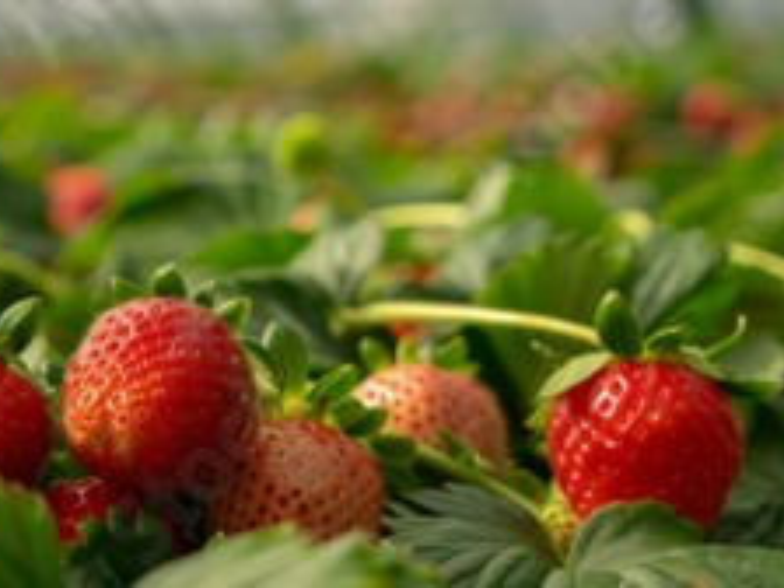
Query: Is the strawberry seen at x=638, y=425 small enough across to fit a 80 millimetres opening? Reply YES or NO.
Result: YES
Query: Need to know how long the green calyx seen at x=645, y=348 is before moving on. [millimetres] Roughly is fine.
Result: I make the green calyx seen at x=645, y=348 about 43 millimetres.
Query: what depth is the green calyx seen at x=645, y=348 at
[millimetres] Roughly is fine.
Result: 551 millimetres.
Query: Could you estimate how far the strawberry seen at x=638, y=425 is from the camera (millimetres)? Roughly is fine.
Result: Maybe 538 millimetres.
